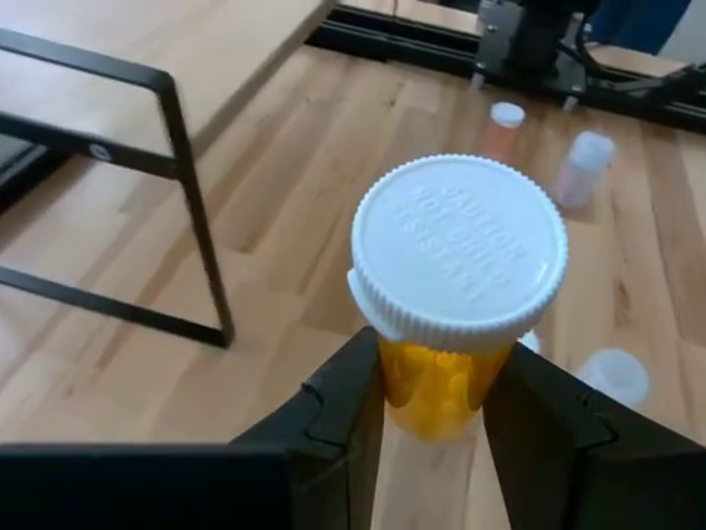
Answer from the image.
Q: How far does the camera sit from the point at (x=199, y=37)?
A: about 10.2 in
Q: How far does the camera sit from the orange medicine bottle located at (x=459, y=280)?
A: about 2.3 in
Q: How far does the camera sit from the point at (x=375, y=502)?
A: about 9.7 in
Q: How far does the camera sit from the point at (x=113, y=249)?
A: about 13.8 in
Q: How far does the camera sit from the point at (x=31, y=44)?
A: about 7.0 in
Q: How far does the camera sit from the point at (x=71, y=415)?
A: about 10.7 in
